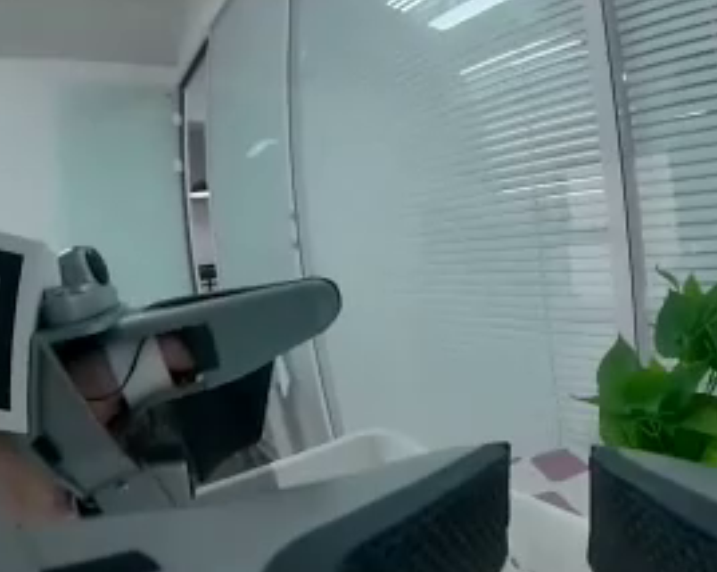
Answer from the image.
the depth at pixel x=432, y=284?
About 36.6 inches
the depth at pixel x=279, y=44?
About 57.7 inches
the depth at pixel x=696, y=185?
About 15.9 inches
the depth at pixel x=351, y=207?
About 45.8 inches
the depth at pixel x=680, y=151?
About 16.4 inches
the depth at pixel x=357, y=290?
About 47.6 inches
